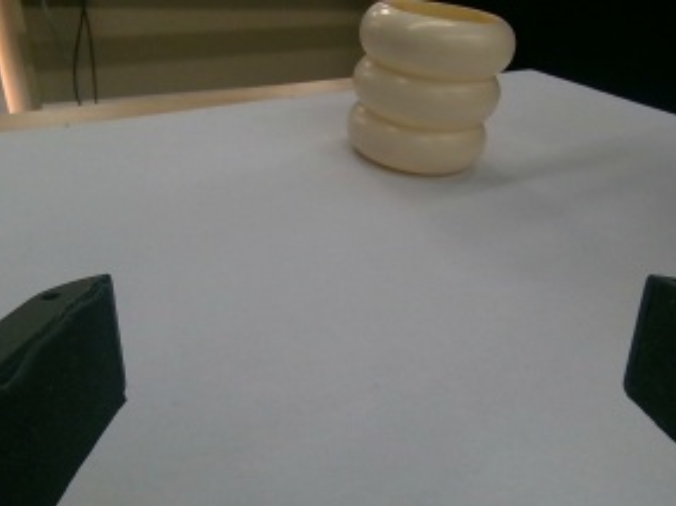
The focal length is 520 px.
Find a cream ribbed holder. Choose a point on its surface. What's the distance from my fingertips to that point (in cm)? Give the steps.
Where the fingertips would meet: pixel (365, 293), depth ≈ 11.2 cm
Cream ribbed holder: pixel (438, 46), depth ≈ 31.1 cm
Ahead = object depth - fingertip depth = 31.1 - 11.2 = 19.9 cm
Right of the fingertips ≈ 6.3 cm
Down from the fingertips ≈ -14.7 cm
Total distance = √(ahead² + right² + down²) = √(19.9² + 6.3² + (-14.7)²) = 25.5 cm
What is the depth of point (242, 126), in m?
0.411
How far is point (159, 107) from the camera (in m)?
0.450
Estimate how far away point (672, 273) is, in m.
0.294
